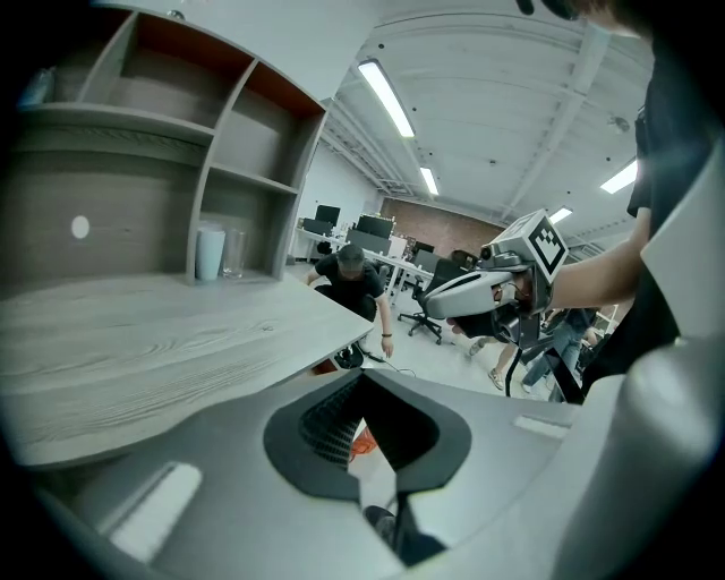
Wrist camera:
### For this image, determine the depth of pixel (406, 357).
approx. 1.56 meters

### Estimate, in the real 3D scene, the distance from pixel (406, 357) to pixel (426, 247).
approx. 3.88 meters

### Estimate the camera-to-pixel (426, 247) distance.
approx. 4.67 meters

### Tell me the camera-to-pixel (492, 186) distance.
approx. 2.77 meters

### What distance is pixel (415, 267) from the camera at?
approx. 2.25 meters

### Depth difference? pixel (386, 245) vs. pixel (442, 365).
approx. 0.94 meters

